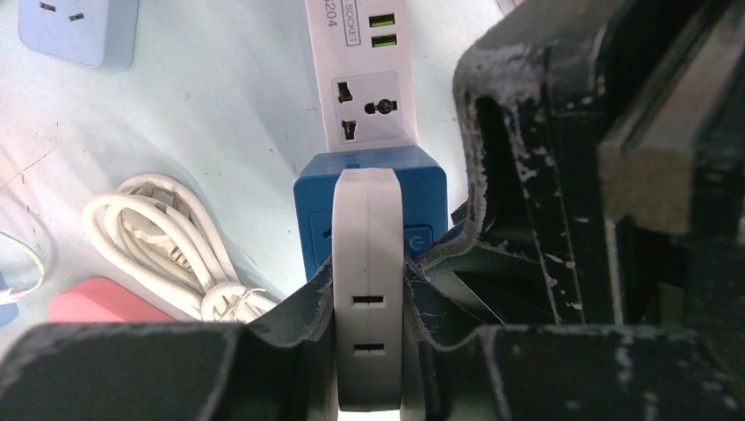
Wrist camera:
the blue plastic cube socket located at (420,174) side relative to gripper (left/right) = right
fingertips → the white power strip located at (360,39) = 11 centimetres
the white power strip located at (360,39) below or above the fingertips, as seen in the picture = above
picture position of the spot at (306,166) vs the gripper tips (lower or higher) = higher
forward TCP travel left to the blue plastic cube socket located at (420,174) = 2 centimetres
